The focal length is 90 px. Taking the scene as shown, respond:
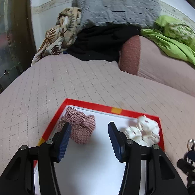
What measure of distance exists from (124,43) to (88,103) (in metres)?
0.416

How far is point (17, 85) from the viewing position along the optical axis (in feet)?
1.071

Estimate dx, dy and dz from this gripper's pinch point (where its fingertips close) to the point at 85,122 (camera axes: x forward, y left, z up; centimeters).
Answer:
(5.7, 1.5, -1.3)

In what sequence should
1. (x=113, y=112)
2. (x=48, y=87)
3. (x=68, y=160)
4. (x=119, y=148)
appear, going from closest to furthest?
(x=119, y=148) → (x=68, y=160) → (x=113, y=112) → (x=48, y=87)

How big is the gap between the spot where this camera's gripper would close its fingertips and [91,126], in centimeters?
5.8

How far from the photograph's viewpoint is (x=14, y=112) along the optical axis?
0.214 meters

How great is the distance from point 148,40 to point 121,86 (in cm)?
35.7

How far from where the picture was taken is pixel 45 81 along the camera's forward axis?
1.119ft

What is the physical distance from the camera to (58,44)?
18.72 inches

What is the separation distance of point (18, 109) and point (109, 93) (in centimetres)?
32.4

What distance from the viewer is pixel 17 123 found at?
0.616 feet

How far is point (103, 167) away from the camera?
0.142 meters

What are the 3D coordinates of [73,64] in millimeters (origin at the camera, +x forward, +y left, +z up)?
(436, 118, 170)

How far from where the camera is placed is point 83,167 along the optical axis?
13.9 centimetres

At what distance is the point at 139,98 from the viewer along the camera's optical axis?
0.303m

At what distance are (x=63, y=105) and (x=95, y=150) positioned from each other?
13.5cm

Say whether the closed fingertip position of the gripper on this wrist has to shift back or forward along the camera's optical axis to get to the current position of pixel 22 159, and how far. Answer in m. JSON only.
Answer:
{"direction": "back", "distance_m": 0.088}

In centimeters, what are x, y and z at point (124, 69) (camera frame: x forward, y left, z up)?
(47.2, -15.2, 15.5)

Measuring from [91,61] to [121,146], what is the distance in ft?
1.494

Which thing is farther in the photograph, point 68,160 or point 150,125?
point 150,125

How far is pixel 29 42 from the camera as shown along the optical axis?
61.8 cm

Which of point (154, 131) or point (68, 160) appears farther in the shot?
point (154, 131)

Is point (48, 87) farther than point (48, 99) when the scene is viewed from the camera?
Yes

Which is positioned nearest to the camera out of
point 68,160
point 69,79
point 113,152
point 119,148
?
point 119,148

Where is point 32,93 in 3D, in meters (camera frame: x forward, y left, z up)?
(0.285, 0.244, 0.015)

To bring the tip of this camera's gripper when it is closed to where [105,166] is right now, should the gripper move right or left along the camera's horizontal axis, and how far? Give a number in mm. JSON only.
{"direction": "right", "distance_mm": 29}

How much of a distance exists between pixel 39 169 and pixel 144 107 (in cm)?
30.7
